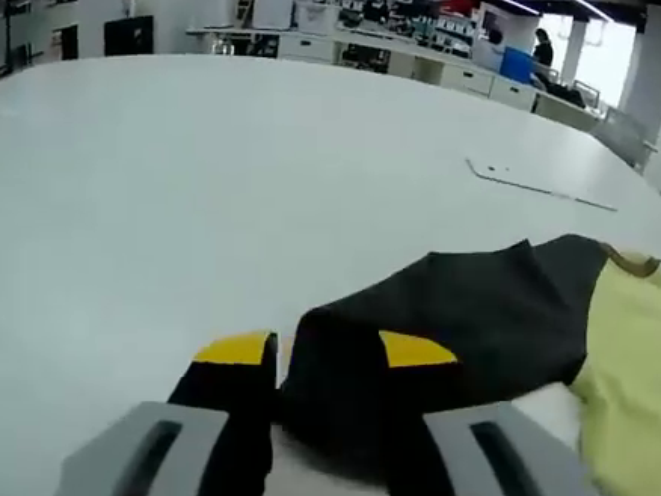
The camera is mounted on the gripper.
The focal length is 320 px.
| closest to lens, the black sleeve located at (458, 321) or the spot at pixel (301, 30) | the black sleeve located at (458, 321) |
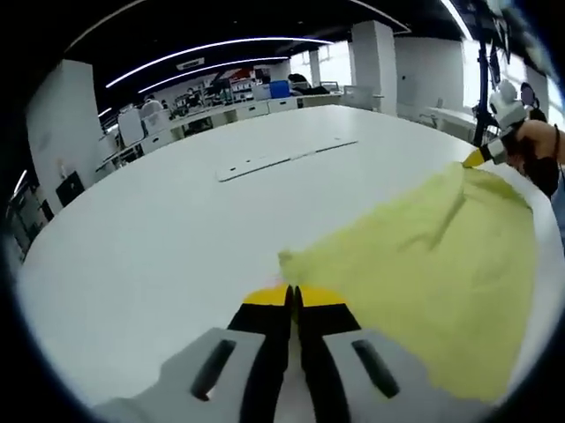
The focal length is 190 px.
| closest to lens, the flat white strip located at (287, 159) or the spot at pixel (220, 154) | the flat white strip located at (287, 159) |
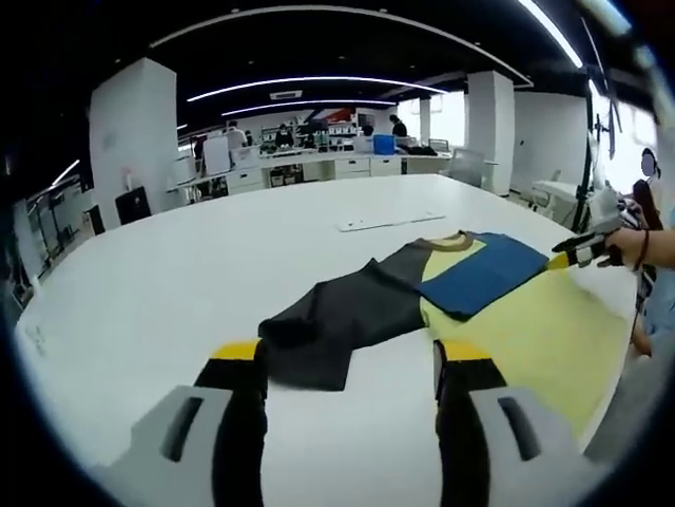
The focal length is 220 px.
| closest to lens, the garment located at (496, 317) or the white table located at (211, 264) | the garment |
